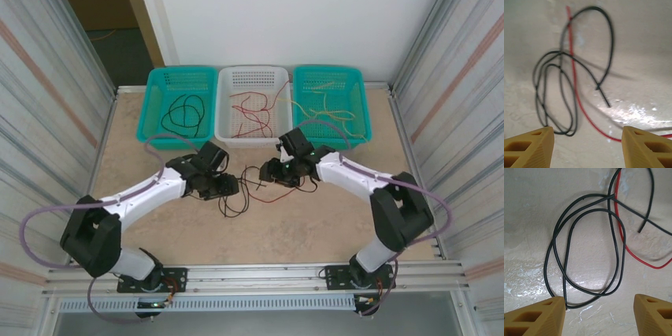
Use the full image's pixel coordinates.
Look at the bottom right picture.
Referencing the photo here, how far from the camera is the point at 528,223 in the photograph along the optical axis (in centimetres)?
14.5

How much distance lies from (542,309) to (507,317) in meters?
0.016

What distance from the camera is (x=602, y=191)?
0.528 ft

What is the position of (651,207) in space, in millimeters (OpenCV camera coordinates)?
(90, -63, 186)

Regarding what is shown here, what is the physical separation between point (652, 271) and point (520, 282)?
7.31 inches

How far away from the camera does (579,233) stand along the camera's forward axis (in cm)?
16.3

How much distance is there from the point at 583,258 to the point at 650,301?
0.343ft

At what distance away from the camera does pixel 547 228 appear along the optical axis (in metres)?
0.152

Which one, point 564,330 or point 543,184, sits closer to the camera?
point 543,184

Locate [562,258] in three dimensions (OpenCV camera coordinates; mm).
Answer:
(-30, 8, 163)

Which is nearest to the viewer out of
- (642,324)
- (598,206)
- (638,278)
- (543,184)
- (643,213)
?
(642,324)

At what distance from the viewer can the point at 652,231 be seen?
195mm

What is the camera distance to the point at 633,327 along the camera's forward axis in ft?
0.731

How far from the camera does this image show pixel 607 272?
0.186m

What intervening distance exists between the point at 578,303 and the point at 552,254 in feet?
0.249

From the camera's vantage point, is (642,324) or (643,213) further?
(643,213)

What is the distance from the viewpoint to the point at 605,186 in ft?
0.527
